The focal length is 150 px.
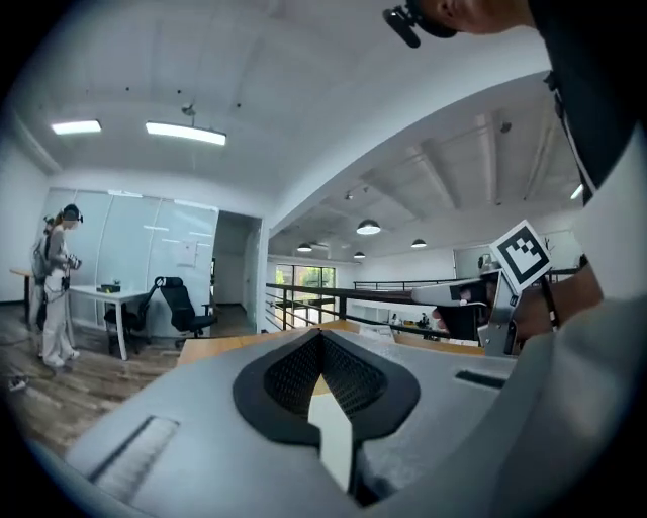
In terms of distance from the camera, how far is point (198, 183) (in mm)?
2292

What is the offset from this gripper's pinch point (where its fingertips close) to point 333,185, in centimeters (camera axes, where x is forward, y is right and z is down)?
(154.1, 13.2, -85.7)

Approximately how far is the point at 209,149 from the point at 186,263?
2.275 metres

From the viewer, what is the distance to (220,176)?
2.553 m

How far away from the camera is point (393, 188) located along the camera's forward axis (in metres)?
3.755

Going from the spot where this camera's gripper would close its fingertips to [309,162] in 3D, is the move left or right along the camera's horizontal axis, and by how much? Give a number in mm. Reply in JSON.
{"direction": "left", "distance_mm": 173}

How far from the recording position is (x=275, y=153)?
8.894 ft

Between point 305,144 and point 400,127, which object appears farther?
point 305,144

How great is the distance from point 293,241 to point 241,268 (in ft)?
7.565

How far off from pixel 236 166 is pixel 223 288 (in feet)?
13.335

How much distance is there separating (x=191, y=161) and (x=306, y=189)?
258.6 centimetres

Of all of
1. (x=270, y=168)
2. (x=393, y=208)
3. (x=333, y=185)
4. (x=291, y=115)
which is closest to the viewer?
(x=333, y=185)

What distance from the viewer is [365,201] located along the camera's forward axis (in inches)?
173.22

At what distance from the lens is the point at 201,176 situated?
232.8 centimetres

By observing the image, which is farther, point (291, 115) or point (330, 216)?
point (330, 216)

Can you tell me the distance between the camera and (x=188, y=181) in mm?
2173

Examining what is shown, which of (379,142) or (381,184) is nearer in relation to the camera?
(379,142)

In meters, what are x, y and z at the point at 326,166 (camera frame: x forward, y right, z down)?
(1.686, 0.063, -1.079)

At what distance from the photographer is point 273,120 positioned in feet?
6.579

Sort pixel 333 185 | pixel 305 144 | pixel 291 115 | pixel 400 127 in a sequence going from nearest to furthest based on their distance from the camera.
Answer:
pixel 400 127 < pixel 333 185 < pixel 291 115 < pixel 305 144

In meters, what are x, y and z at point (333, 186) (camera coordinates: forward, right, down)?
(1.671, 0.142, -0.800)

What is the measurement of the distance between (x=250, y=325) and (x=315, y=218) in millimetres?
3959

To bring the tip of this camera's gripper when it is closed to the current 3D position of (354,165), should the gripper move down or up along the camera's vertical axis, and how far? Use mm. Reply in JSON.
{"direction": "up", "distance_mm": 919}

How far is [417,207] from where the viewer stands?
452.6 centimetres

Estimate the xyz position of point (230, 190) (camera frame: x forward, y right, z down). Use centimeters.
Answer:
(266.1, -179.7, -130.2)

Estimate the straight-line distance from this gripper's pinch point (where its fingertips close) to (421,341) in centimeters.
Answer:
78.7

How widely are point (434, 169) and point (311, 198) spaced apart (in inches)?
128.45
